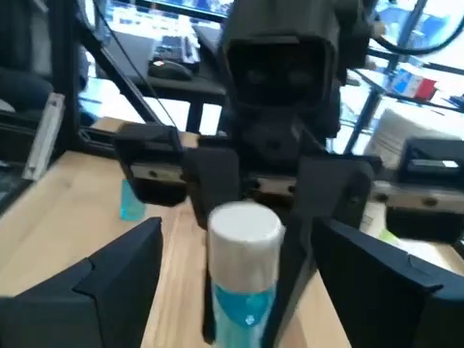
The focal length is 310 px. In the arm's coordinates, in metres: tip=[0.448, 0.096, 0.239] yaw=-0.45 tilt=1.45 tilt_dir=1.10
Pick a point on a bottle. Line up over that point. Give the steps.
Bottle: at (243, 289)
Going straight down, the gripper lands at: (243, 226)
Error right in the image ≈ 0.000 m
Error up in the image ≈ -0.020 m
Image right, in the arm's axes = (cos(yaw), sin(yaw)) = (cos(-0.45), sin(-0.45)) = (0.900, -0.435)
Image up, in the arm's axes = (-sin(yaw), cos(yaw)) = (0.435, 0.900)
Move = error right · image right + error up · image up = 0.000 · (0.900, -0.435) + (-0.020) · (0.435, 0.900) = (-0.009, -0.018) m
Goal = tip + move = (0.448, 0.096) + (-0.009, -0.018) = (0.439, 0.078) m
Length of the move = √((-0.009)² + (-0.018)²) = 0.02012 m
Already lined up (within 0.02 m)? 0.02012 ≥ 0.02, so no
